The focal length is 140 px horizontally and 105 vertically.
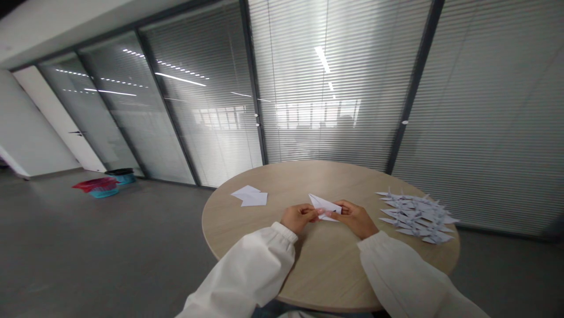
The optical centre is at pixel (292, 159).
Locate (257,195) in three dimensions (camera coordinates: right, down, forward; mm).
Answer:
(-137, 188, 554)

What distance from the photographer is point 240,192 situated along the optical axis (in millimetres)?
577

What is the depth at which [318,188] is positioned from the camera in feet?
1.980

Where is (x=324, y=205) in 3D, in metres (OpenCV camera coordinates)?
(0.080, 0.149, 0.348)

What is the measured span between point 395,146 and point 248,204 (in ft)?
3.636

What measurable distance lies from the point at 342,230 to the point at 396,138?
3.222ft

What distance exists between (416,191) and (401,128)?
0.701 meters

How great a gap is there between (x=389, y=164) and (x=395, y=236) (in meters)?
0.906

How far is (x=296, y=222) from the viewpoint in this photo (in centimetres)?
31.2

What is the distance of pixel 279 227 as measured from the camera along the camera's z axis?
0.304 metres

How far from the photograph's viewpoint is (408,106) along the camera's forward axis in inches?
36.02

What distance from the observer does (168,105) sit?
1548mm

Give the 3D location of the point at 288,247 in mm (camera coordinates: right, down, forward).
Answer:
(-7, 227, 273)

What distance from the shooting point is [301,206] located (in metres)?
0.349

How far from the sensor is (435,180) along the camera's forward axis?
40.96 inches

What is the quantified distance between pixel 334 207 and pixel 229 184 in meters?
0.496

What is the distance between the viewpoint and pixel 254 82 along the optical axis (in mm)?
1135
